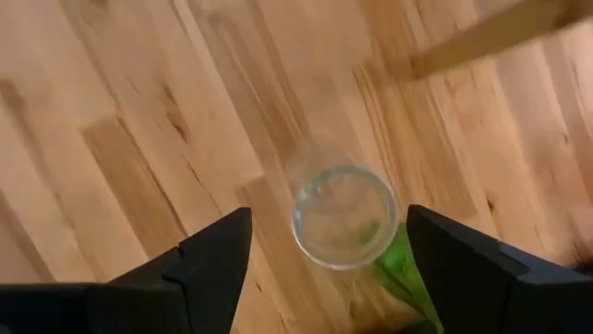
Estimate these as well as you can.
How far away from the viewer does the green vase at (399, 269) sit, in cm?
28.2 cm from the camera.
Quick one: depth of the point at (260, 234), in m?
Looks like 0.277 m.
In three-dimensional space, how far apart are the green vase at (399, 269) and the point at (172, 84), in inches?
10.4 in
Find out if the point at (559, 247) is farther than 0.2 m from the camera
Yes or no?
Yes
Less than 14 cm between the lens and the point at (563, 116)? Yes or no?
No
